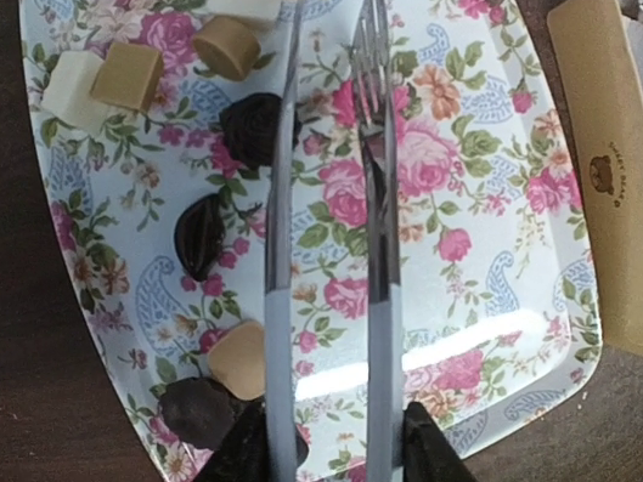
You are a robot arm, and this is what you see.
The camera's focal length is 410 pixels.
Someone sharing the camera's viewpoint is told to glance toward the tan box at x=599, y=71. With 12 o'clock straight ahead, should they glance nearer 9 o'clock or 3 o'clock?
3 o'clock.
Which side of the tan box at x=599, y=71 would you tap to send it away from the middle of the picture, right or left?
Left.
